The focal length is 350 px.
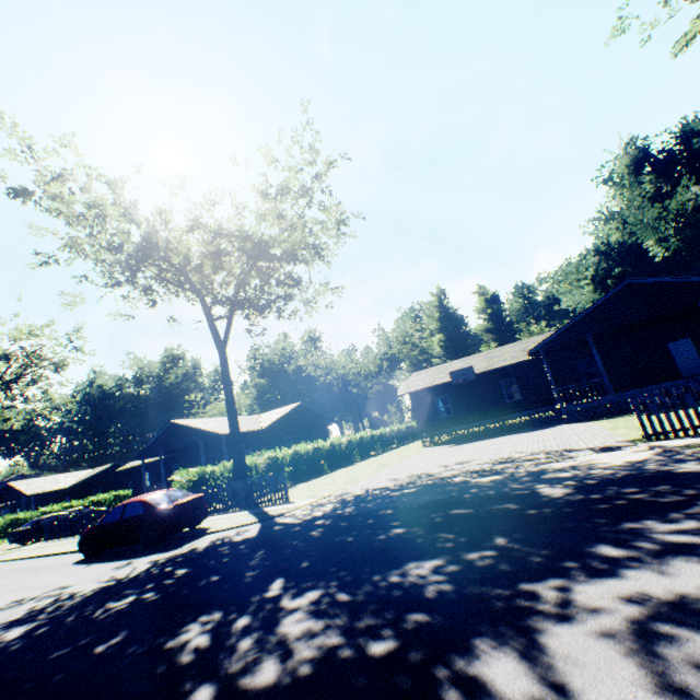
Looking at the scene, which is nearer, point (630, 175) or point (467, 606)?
point (467, 606)

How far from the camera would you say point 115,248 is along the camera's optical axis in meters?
17.2

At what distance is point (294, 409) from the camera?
1398 inches

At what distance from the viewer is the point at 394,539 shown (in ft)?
20.5

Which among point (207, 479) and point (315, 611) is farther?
point (207, 479)

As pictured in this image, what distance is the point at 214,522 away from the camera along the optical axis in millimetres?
13062

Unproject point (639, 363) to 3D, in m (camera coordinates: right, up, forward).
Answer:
(18.44, -0.87, 22.31)

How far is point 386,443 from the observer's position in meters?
38.8

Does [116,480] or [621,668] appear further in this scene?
[116,480]

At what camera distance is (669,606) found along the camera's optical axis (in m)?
2.85

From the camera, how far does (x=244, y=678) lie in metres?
3.23

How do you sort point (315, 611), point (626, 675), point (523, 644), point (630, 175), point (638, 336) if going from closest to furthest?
point (626, 675)
point (523, 644)
point (315, 611)
point (638, 336)
point (630, 175)

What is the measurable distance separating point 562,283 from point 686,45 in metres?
23.8

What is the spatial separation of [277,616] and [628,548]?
13.8ft

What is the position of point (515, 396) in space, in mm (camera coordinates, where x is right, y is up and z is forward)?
(28155, -7898, 59469)

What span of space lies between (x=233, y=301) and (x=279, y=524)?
13325 millimetres

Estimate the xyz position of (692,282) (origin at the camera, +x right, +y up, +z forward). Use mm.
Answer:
(17374, 3408, 17734)

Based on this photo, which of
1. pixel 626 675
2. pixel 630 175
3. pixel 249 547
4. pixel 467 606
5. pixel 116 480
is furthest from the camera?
pixel 116 480

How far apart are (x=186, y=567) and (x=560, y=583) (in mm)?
7525

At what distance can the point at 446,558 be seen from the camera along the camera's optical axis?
16.0ft

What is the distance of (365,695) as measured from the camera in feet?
8.76

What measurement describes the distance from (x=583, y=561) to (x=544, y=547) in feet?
2.06

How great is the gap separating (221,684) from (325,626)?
1.10m
